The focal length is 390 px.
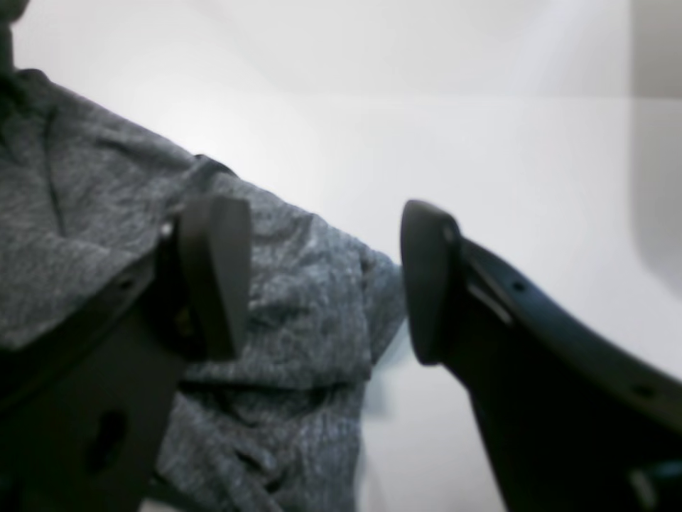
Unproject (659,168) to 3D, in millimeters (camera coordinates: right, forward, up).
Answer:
(218, 274, 60)

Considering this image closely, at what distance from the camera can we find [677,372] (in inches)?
8.29

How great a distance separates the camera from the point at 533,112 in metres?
0.284

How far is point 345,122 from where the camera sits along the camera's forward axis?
260mm

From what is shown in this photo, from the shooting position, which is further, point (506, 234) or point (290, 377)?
point (506, 234)

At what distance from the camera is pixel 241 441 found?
167 millimetres

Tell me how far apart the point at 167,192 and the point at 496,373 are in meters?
0.180

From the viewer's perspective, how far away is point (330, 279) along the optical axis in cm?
19.0

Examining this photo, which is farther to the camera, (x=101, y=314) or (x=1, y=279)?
(x=1, y=279)

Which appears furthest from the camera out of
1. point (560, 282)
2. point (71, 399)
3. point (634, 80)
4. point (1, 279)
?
point (634, 80)

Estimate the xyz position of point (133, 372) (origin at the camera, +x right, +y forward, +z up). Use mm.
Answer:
(-38, 70, -21)

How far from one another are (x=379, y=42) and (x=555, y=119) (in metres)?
0.141

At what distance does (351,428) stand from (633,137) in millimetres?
282

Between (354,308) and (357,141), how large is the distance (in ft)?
0.394

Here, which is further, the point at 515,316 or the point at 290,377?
the point at 290,377

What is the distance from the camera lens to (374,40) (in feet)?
0.980

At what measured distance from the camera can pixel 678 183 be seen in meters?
0.271

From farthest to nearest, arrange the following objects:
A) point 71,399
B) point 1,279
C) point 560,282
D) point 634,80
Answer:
point 634,80 → point 560,282 → point 1,279 → point 71,399

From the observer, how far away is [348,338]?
18.2 cm

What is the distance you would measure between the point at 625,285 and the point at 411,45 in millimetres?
221

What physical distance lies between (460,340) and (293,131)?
202mm

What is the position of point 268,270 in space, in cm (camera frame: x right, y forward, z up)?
(-3.6, 19.0, -0.7)

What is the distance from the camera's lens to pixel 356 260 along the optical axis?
0.200 meters
